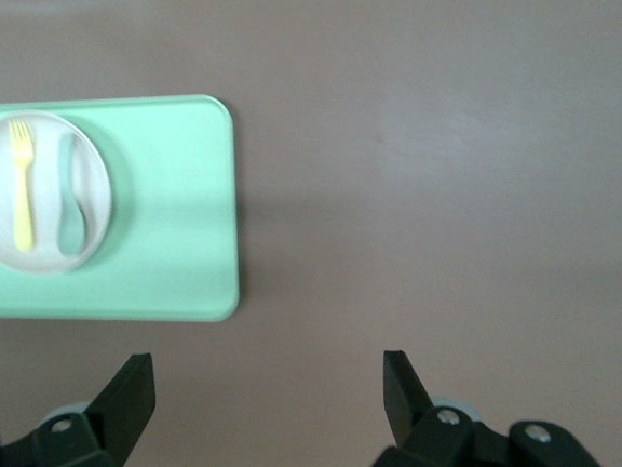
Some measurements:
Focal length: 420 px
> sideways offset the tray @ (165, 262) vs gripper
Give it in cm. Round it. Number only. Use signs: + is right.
-15
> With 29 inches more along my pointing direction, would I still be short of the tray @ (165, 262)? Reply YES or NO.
NO
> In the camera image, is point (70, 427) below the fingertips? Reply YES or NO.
YES
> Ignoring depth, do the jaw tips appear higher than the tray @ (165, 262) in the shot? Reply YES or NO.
NO
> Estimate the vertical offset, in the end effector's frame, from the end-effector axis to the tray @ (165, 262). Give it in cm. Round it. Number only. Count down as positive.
5
